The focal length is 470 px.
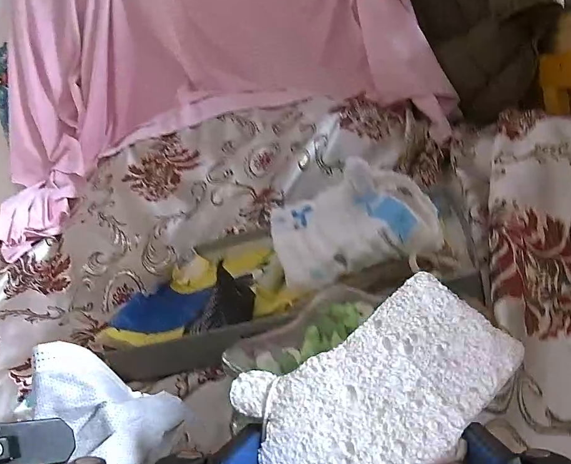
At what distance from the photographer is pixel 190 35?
3.517ft

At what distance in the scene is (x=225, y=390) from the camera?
35.1 cm

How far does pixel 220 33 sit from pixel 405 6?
481 mm

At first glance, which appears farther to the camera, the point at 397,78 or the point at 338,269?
the point at 397,78

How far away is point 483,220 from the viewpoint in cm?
44.5

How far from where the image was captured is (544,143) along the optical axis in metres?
0.46

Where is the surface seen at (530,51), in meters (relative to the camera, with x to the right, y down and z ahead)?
(0.382, -0.319, 0.652)

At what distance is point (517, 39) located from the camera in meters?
0.65

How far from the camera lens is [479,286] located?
0.30 metres

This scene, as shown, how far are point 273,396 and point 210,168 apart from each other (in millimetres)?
665

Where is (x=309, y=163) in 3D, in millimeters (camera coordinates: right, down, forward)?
(34, -103, 696)

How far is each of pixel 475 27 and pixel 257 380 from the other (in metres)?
0.78

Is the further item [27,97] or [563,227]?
[27,97]

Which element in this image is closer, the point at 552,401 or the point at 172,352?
the point at 552,401

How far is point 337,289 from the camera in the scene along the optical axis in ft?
1.03

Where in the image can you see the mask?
[95,400]

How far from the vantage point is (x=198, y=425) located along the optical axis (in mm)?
324

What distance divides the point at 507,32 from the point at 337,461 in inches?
29.48
